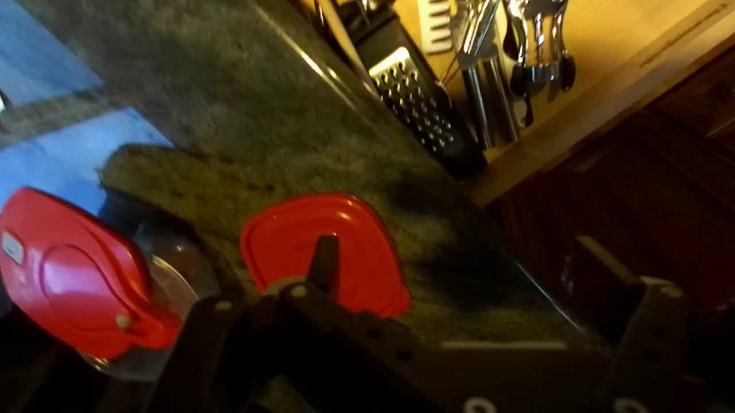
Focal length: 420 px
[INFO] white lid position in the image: white lid not visible
[INFO] larger red lid (x, y): <74, 264>
[INFO] camera-to-spot at pixel <536, 193> distance: 111.0 centimeters
